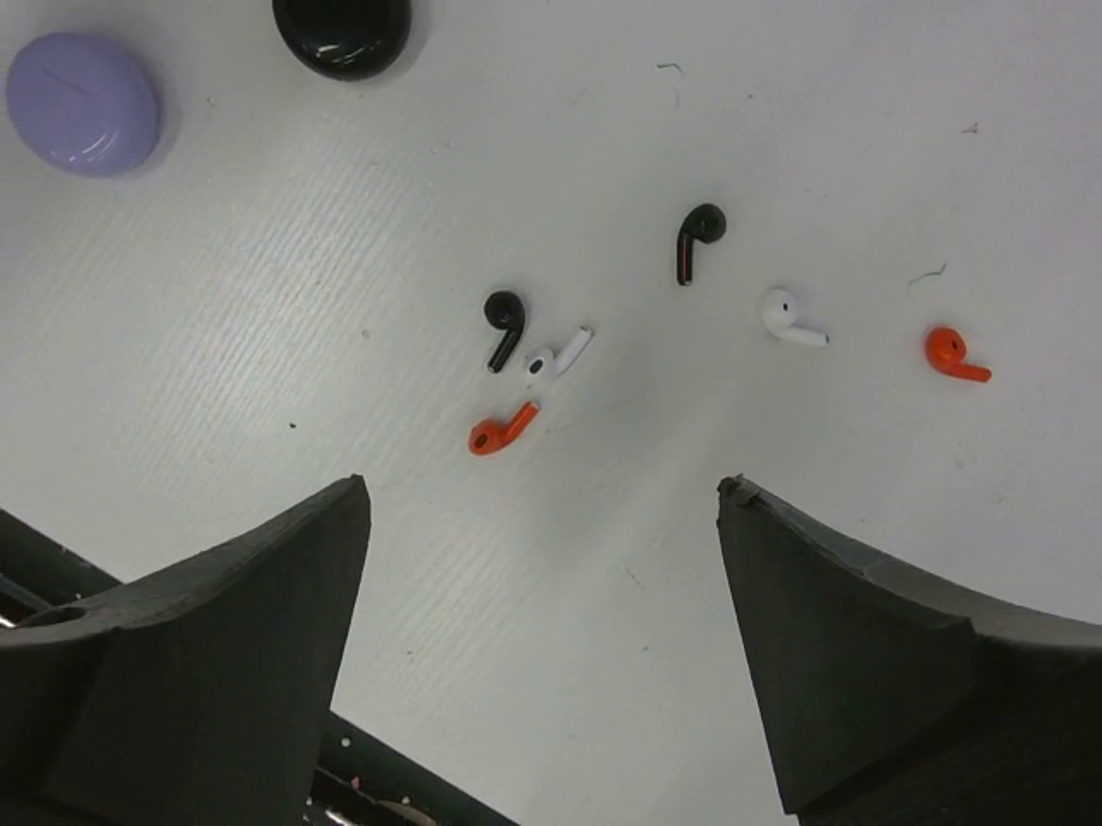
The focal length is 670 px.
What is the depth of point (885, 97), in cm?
26.4
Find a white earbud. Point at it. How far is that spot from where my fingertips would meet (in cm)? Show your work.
Where the fingertips would meet: at (542, 491), depth ~ 14.9 cm
White earbud: at (779, 314), depth ~ 27.3 cm
Ahead = object depth - fingertip depth = 27.3 - 14.9 = 12.4 cm
Right of the fingertips ~ 9.5 cm
Down from the fingertips ~ -5.8 cm
Distance = sqrt(ahead**2 + right**2 + down**2) = sqrt(12.4**2 + 9.5**2 + (-5.8)**2) = 16.7 cm
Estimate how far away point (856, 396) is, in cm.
28.3
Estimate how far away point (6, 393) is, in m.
0.272
